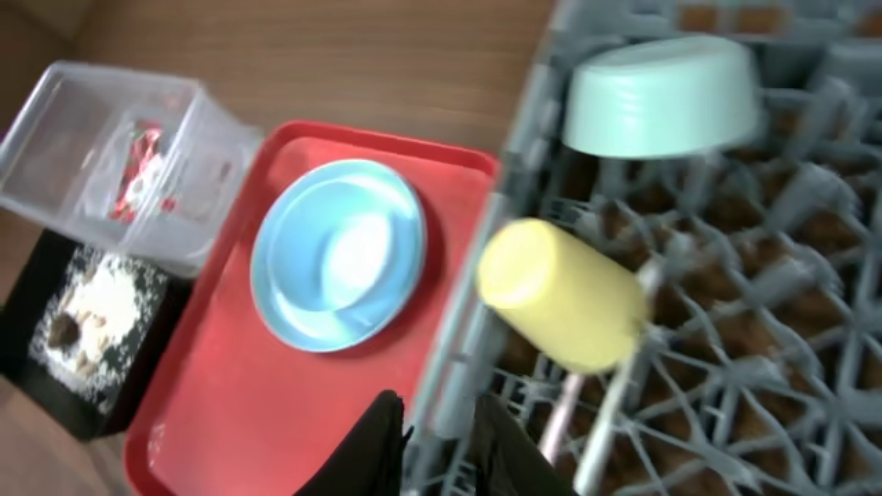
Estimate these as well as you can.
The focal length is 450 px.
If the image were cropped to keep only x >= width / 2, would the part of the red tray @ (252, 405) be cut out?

Yes.

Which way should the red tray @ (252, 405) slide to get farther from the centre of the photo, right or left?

Left.

